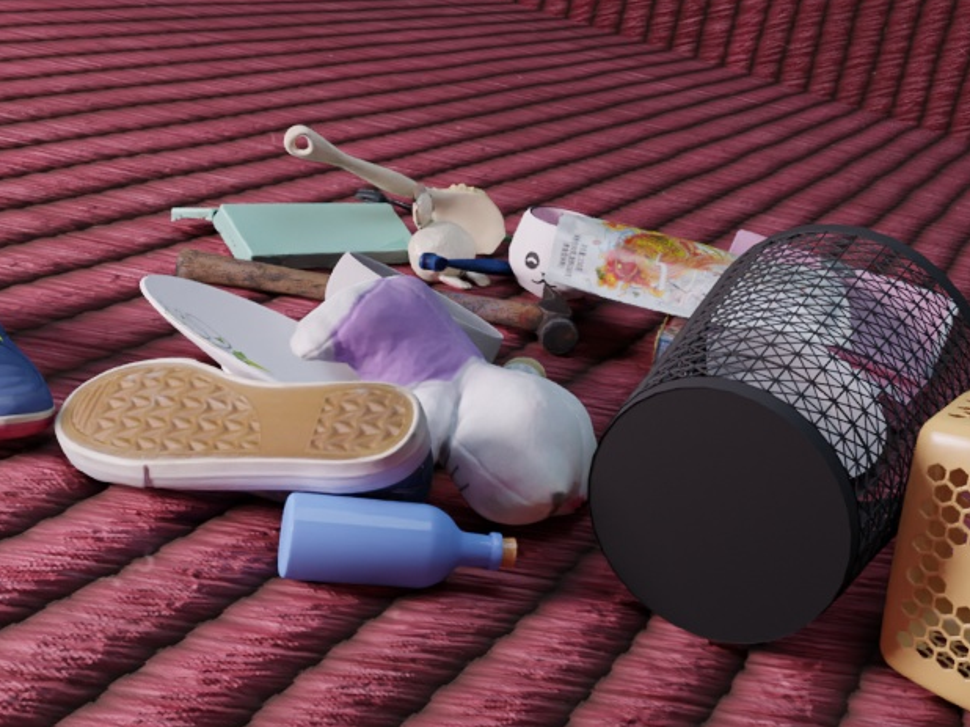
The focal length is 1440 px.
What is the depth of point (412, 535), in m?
0.794
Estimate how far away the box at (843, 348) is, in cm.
134.1
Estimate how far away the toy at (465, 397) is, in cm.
92.7
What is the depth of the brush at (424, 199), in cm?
135.0
